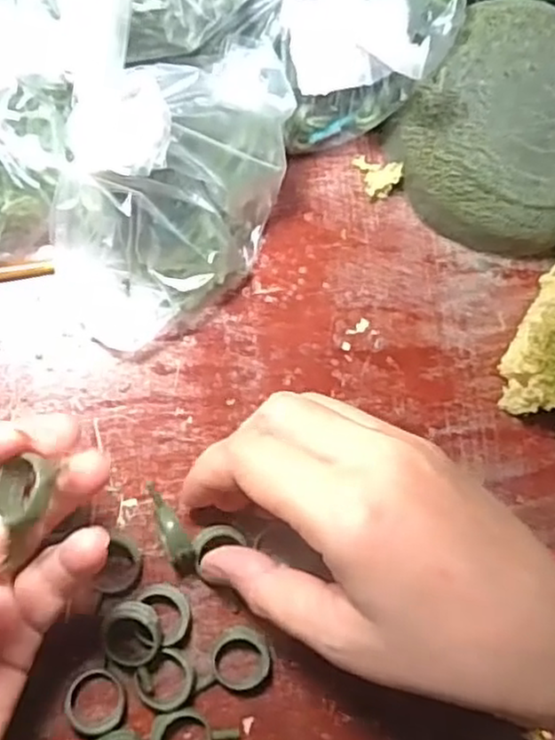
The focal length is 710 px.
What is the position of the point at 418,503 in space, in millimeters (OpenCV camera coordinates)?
(42, 41, 224)

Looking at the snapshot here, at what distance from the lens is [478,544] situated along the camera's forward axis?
0.23 metres

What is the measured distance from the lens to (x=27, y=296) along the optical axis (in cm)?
28.9

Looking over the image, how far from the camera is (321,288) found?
0.32m

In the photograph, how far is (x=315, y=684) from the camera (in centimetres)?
30.4

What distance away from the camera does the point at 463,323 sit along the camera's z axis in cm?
33.0

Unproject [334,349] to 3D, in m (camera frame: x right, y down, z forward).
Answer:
(0.024, -0.009, 0.316)

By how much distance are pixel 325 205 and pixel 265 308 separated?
5.5cm

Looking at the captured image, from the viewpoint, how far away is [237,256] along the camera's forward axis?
298mm

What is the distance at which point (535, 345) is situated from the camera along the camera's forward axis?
300mm

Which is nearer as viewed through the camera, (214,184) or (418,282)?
(214,184)

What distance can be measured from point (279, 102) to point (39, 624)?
0.696ft

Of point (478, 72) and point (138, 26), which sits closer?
point (138, 26)

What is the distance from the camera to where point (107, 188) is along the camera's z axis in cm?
24.7

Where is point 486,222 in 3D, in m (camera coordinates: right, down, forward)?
(0.087, -0.063, 0.310)

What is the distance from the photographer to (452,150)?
0.985 ft

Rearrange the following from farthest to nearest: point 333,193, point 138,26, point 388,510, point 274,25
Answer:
1. point 333,193
2. point 274,25
3. point 138,26
4. point 388,510

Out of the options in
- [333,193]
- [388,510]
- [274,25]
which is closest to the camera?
[388,510]

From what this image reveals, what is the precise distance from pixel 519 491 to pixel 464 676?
12.8 centimetres

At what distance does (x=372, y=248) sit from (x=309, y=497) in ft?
0.46

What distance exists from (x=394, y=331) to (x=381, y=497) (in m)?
0.12

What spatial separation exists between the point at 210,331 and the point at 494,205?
129 mm

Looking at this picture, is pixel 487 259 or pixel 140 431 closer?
pixel 140 431
